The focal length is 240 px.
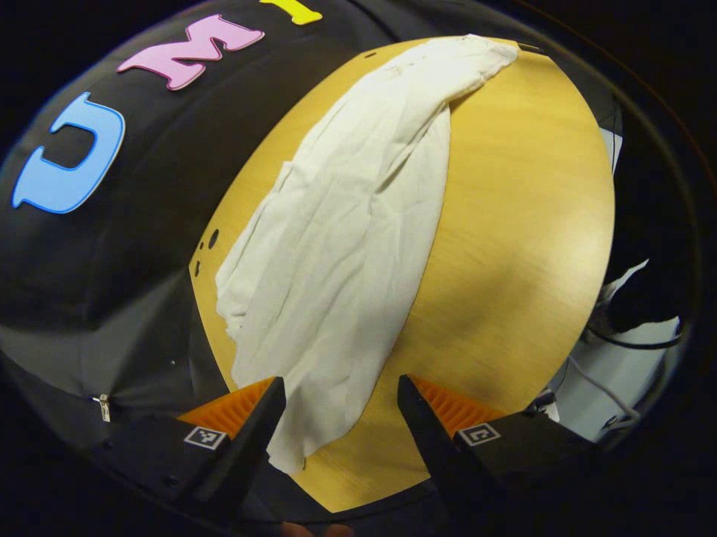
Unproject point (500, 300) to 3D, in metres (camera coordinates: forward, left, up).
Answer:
(0.124, -0.085, -0.021)

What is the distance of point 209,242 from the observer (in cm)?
48.0

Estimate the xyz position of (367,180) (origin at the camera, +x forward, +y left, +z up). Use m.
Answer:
(0.218, -0.010, 0.097)

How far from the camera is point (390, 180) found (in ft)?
0.655

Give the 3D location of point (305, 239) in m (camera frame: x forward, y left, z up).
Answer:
(0.240, 0.055, 0.034)

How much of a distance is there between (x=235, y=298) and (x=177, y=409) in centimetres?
49.8

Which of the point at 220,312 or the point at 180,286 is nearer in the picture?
the point at 220,312

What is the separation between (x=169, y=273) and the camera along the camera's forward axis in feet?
1.663

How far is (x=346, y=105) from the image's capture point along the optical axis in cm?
30.7

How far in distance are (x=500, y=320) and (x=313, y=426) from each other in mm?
169

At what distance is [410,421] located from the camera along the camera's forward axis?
102mm

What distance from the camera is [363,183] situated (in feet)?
0.721

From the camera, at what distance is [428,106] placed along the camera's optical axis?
17.9 centimetres

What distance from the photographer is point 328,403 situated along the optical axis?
6.26 inches

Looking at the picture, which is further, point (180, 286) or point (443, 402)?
point (180, 286)

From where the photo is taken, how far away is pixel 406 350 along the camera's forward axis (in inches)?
5.82

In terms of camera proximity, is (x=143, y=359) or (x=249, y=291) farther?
(x=143, y=359)

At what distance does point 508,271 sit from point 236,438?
170mm

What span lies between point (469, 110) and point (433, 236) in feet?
0.566

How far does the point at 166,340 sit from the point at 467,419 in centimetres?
69.4

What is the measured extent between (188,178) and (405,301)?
1.937ft

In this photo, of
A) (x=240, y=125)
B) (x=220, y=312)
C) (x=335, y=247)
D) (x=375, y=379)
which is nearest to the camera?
(x=375, y=379)

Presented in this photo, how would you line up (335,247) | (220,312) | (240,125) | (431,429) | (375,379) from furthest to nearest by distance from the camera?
(240,125)
(220,312)
(335,247)
(375,379)
(431,429)
